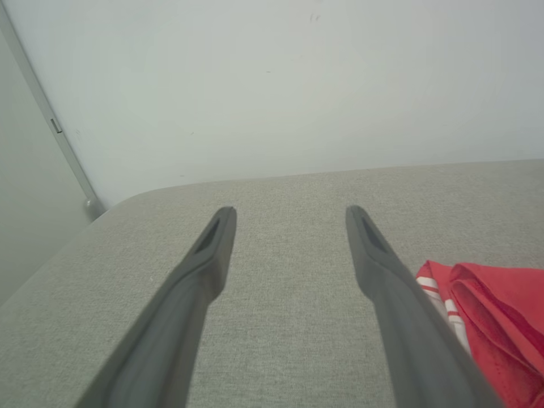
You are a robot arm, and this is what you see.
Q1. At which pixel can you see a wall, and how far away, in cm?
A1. (302,85), 60.4 cm

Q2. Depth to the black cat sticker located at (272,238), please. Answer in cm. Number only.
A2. Not in view

